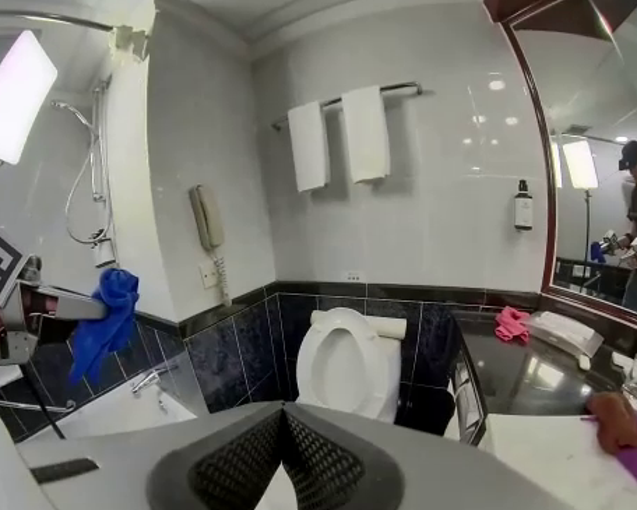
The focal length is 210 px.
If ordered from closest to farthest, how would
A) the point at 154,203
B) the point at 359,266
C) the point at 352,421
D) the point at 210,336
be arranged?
the point at 352,421 → the point at 154,203 → the point at 210,336 → the point at 359,266

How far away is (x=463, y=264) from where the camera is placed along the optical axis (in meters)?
0.735

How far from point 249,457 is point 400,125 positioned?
970mm

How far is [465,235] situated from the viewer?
2.363 ft

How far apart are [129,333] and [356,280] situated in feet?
2.676

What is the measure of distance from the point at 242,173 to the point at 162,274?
55.3 cm

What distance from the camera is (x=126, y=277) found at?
0.227 meters

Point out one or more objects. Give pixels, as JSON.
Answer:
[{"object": "light stand", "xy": [10, 95]}]

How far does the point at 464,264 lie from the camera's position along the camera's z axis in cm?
73.2

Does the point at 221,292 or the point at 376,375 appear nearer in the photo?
the point at 376,375

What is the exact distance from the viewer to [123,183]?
0.591m

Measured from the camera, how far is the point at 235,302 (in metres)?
0.800

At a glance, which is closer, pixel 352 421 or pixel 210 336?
pixel 352 421

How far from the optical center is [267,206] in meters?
1.034

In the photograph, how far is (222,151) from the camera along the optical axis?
77.8 cm

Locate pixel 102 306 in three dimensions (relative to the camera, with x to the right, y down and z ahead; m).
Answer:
(-0.276, 0.054, 0.182)

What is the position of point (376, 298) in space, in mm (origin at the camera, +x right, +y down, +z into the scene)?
(248, 177, 878)

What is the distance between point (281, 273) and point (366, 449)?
1.023 m
